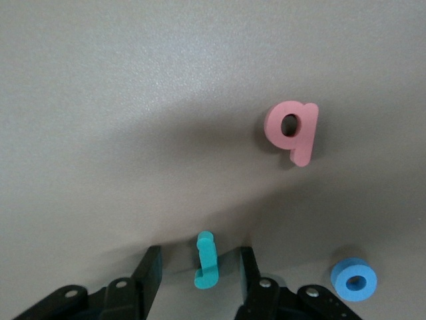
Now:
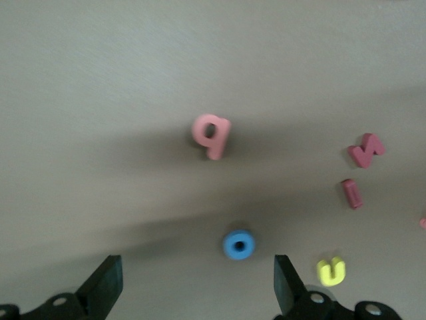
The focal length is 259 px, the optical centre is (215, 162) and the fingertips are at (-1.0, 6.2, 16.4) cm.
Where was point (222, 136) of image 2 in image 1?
[309, 130]
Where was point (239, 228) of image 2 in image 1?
[353, 256]
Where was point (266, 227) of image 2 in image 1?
[390, 256]
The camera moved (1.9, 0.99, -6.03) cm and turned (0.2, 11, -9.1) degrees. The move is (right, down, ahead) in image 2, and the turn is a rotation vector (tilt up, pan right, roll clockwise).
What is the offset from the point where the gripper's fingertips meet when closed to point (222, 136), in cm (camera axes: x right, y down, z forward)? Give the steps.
In image 1: (309, 130)
Lens distortion: small
Without the rotation = (309, 130) rotated by (-0.2, -11, 9.1) degrees = (259, 143)
Shift in x = 259 - 222 = 37 px
Pixels from centre = 259 - 215 = 44 px
Depth = (focal length * move right - pixels from centre * move ahead) / shift = (259 * 1.9 - 44 * (-6.03)) / 37 = (492.1 - (-265.32)) / 37 = 757.42 / 37 = 20.5 cm
Right of the camera = (x - centre x) * depth / focal length = (222 - 215) * 20.5 / 259 = 0.6 cm
Down from the camera = (y - centre y) * depth / focal length = (136 - 162) * 20.5 / 259 = -2.1 cm
From the fingertips = (right, down, depth) - fingertips = (0.6, -2.1, 20.5) - (-1.0, 6.2, 16.4) = (1.6, -8.3, 4.1) cm
Would the fingertips close on that exact spot? no
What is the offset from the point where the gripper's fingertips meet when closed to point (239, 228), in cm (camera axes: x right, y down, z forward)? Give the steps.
In image 1: (353, 256)
Lens distortion: small
Without the rotation = (353, 256) rotated by (-0.2, -11, 9.1) degrees = (280, 266)
Shift in x = 280 - 239 = 41 px
Pixels from centre = 280 - 215 = 65 px
Depth = (focal length * move right - pixels from centre * move ahead) / shift = (259 * 1.9 - 65 * (-6.03)) / 41 = (492.1 - (-391.95)) / 41 = 884.05 / 41 = 21.6 cm
Right of the camera = (x - centre x) * depth / focal length = (239 - 215) * 21.6 / 259 = 2.0 cm
Down from the camera = (y - centre y) * depth / focal length = (228 - 162) * 21.6 / 259 = 5.5 cm
From the fingertips = (right, down, depth) - fingertips = (2.0, 5.5, 21.6) - (-1.0, 6.2, 16.4) = (3.0, -0.7, 5.2) cm
Would the fingertips close on that exact spot? no
